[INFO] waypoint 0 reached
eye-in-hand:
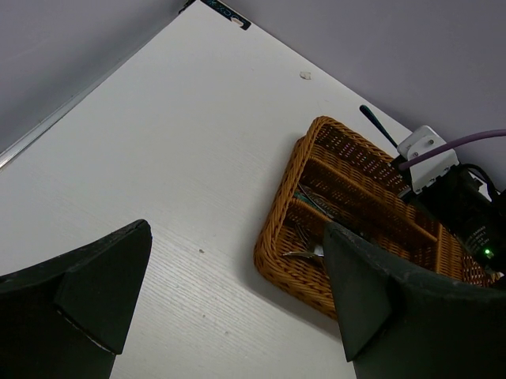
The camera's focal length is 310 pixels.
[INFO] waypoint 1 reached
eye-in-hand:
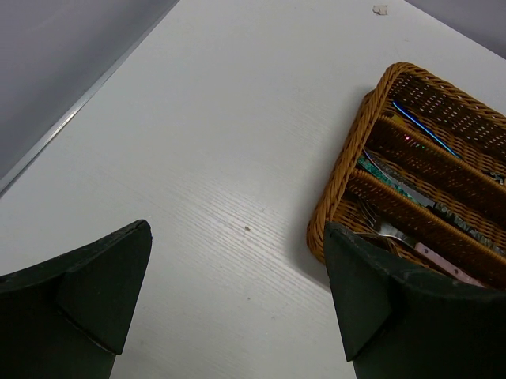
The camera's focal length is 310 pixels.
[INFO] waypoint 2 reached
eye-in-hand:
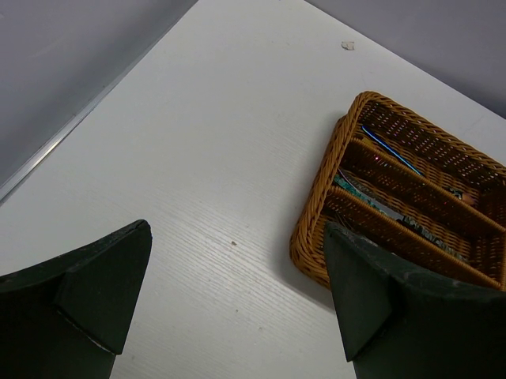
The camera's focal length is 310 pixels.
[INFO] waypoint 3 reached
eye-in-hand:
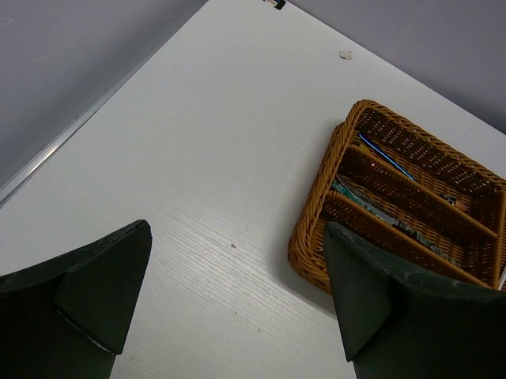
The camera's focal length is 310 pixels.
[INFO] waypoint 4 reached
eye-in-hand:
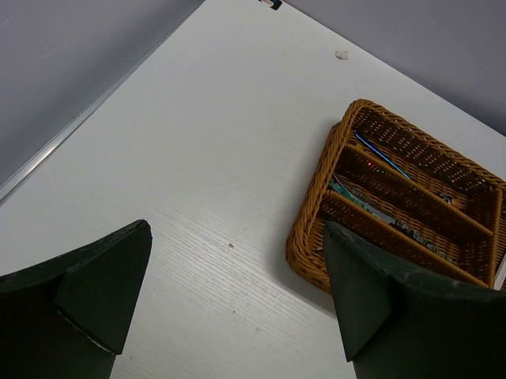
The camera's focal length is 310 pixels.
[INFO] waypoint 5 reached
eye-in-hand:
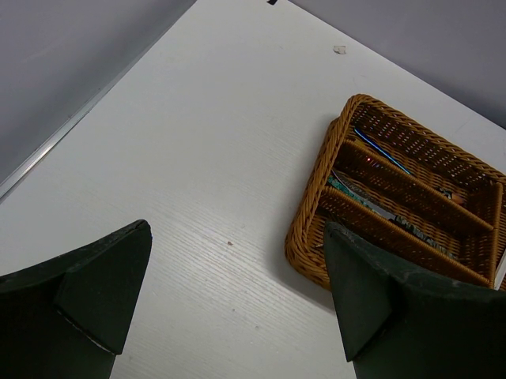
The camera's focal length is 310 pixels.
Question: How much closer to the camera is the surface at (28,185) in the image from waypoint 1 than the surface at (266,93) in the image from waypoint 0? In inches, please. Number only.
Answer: 9.1

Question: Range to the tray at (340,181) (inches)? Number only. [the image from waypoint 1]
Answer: 13.3

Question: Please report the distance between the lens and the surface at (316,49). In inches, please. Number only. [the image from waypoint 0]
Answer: 25.6

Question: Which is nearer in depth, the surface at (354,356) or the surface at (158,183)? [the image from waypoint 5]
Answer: surface at (354,356)

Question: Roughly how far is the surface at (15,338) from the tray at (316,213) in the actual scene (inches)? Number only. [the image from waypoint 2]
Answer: 12.9

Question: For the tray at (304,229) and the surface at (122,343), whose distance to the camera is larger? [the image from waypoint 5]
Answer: tray at (304,229)

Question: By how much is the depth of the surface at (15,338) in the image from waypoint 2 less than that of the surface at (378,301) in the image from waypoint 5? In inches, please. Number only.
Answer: 0.9

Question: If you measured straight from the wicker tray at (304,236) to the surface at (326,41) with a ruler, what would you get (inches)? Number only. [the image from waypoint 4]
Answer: 16.9

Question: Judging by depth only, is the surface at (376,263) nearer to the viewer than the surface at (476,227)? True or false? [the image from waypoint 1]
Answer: True.

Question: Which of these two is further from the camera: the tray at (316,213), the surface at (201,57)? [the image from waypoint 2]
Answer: surface at (201,57)

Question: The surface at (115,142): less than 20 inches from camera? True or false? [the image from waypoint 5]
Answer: True.

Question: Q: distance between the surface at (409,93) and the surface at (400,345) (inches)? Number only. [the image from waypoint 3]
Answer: 25.1

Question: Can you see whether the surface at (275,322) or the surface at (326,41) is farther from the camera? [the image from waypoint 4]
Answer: surface at (326,41)

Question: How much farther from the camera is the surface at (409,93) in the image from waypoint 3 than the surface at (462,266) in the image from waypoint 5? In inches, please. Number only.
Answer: 8.0

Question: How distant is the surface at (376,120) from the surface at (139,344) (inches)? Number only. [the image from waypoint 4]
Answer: 17.8

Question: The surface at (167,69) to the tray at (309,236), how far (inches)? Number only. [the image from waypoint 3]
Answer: 13.1

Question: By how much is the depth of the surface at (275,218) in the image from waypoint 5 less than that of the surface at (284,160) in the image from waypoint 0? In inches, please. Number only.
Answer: 4.0

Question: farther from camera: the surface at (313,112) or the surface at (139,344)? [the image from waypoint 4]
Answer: surface at (313,112)

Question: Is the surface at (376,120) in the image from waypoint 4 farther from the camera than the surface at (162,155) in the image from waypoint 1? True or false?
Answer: True.

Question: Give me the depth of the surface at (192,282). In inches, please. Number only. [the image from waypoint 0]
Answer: 15.1

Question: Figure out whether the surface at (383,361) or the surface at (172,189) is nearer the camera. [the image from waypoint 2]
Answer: surface at (383,361)

